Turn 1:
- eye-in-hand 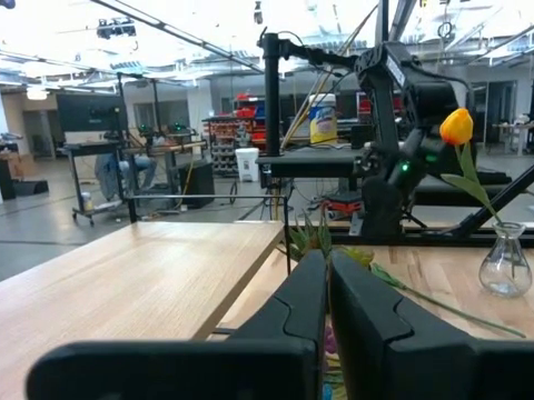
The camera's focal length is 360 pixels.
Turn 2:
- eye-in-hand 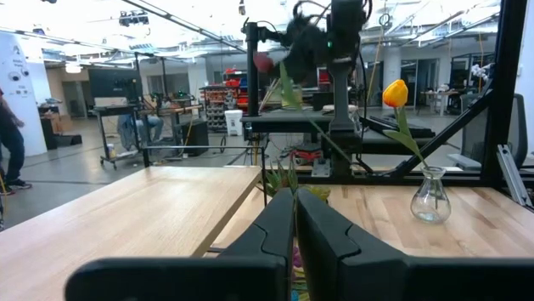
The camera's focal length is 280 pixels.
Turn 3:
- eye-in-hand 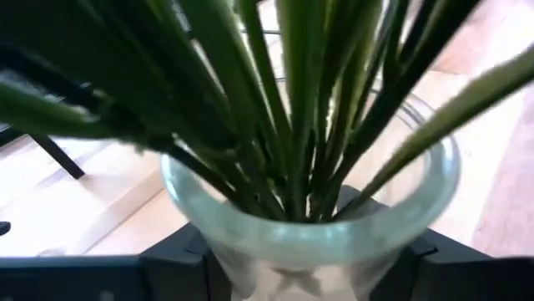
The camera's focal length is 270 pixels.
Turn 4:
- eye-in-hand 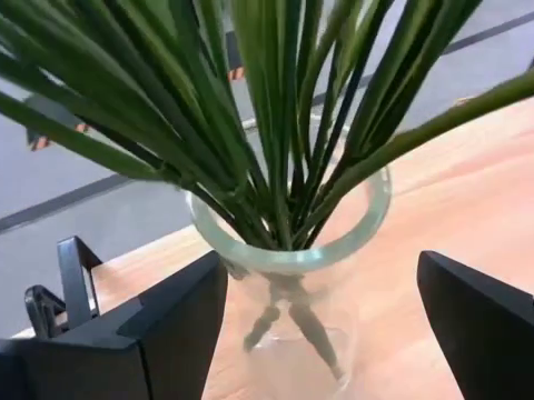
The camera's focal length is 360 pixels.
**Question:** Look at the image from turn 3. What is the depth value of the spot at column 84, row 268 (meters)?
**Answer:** 0.03 metres.

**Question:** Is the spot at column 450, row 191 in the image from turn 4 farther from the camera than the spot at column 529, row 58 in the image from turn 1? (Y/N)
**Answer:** N.

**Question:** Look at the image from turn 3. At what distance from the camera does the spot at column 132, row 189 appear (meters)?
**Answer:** 0.27 metres.

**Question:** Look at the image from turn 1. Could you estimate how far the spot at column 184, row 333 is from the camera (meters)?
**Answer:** 0.21 metres.

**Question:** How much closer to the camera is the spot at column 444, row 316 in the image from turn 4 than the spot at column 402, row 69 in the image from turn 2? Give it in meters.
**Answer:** 3.82 metres.

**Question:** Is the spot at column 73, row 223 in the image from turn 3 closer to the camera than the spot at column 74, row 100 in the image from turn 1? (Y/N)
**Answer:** Y.

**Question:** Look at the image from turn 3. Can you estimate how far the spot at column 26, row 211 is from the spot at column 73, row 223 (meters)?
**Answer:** 0.06 metres.

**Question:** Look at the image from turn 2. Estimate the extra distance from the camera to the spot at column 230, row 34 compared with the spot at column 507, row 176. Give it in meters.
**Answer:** 3.71 metres.

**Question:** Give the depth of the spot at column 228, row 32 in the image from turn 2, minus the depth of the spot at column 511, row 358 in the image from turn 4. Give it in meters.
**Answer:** 4.26 metres.

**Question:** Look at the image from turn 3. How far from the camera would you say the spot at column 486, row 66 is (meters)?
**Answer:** 0.31 metres.

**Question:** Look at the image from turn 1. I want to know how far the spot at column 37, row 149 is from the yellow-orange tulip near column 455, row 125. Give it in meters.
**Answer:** 5.49 metres.

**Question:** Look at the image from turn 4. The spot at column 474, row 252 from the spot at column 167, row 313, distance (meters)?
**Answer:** 0.24 metres.

